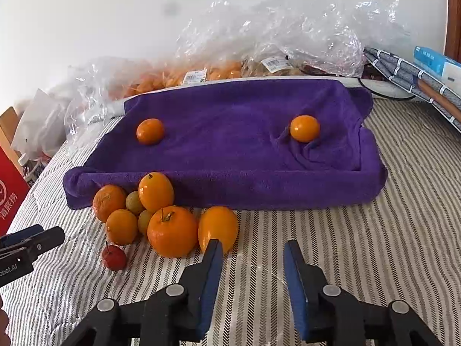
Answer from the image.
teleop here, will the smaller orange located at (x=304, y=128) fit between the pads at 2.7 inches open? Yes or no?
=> Yes
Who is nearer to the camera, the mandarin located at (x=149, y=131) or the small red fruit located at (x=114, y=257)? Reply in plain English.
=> The small red fruit is closer to the camera.
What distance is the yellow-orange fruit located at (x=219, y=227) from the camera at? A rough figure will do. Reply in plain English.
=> Estimated at 7 inches.
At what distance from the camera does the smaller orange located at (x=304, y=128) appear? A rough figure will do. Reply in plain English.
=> 10 inches from the camera.
